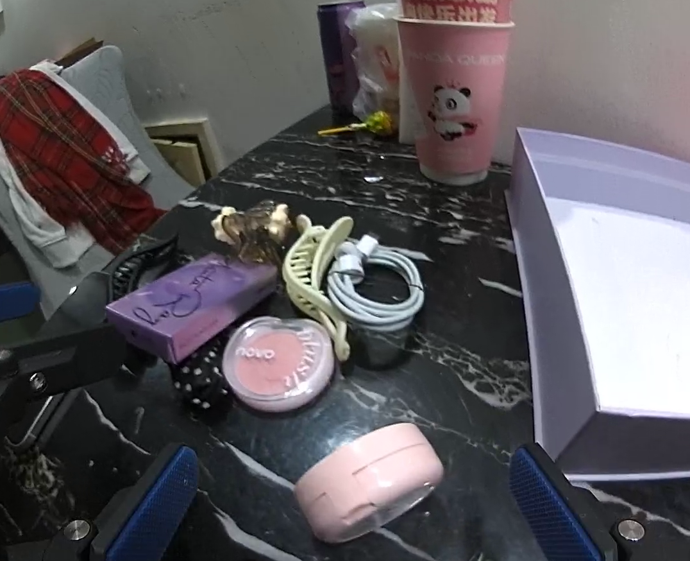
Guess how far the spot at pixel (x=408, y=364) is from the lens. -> 18.7 cm
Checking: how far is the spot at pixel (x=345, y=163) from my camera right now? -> 35.3 cm
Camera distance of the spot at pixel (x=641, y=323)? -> 18.0 cm
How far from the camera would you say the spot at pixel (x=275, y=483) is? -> 14.9 cm
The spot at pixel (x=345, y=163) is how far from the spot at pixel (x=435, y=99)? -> 11.7 cm
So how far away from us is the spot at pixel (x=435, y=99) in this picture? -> 25.7 cm
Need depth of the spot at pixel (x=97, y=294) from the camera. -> 25.1 cm
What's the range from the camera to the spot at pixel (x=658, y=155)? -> 22.3 cm
